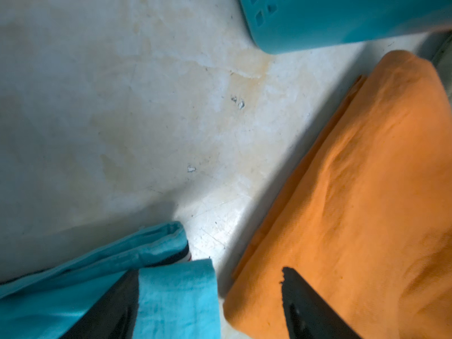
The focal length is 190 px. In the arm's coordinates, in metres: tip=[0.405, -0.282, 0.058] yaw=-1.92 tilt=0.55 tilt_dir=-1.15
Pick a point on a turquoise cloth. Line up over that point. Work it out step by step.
Turquoise cloth: pixel (178, 305)
Where the gripper would land: (205, 257)
Offset right in the picture ≈ -0.018 m
Offset up in the picture ≈ -0.018 m
Picture right, in the arm's axes = (cos(yaw), sin(yaw)) = (cos(-1.92), sin(-1.92)) = (-0.342, -0.940)
Picture up, in the arm's axes = (-sin(yaw), cos(yaw)) = (0.940, -0.342)
Move = offset right × picture right + offset up × picture up = -0.018 × (-0.342, -0.940) + (-0.018) × (0.940, -0.342) = (-0.011, 0.023) m
Goal = tip + move = (0.405, -0.282) + (-0.011, 0.023) = (0.394, -0.259) m
Length of the move = √((-0.011)² + 0.023²) = 0.025 m
Lined up before moving (within 0.02 m)? 0.025 ≥ 0.02, so no
